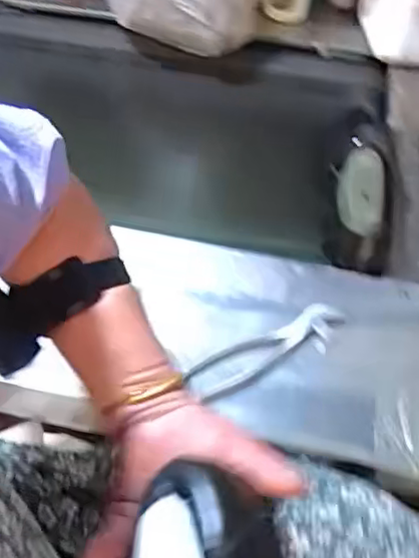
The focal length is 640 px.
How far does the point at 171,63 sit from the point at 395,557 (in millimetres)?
837

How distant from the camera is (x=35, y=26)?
1.10 meters

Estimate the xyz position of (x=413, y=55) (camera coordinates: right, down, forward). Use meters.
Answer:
(0.343, -0.378, 1.067)

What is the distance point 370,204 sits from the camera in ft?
2.38

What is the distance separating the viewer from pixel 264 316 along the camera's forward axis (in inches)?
26.85

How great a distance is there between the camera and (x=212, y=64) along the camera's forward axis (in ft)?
3.44

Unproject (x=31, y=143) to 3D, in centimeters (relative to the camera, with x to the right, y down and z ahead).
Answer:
(-11.3, -8.7, 40.1)

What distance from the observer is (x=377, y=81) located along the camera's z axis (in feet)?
3.54

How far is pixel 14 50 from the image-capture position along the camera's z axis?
1.10m

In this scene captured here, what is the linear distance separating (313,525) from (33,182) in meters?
0.35

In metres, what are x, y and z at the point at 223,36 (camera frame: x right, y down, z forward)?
(0.021, -0.376, 0.974)

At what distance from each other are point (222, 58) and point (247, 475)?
0.81m

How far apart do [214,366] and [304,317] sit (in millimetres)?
114

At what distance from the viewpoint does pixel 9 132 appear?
0.39 metres

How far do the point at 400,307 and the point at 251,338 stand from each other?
6.92 inches

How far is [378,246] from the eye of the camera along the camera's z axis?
0.71 m

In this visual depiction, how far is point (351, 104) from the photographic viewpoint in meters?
0.97
